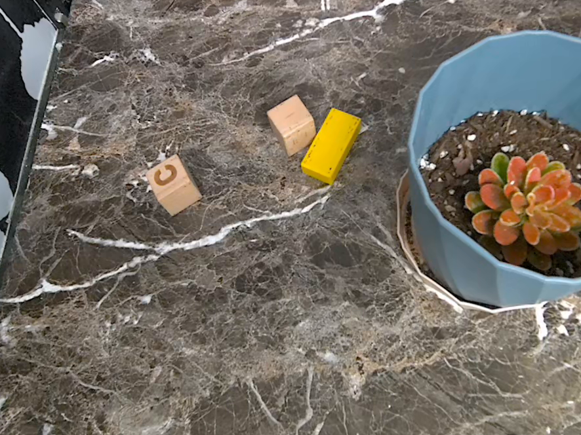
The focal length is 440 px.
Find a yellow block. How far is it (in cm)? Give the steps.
Location: (338, 134)
Edge pixels: (315, 177), (347, 114)
Span in pixels = √((347 − 315)² + (177 − 114)²) = 71 px
True span ≈ 5.9 cm
Depth = focal length × true span ÷ span in pixels = 440 × 5.9 ÷ 71 = 36.6 cm
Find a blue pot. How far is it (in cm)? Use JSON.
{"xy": [569, 77], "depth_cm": 26.2}
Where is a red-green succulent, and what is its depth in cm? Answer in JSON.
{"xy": [530, 216], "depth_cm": 24.0}
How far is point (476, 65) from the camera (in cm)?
26.1
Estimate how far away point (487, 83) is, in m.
0.278
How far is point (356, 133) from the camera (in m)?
0.372
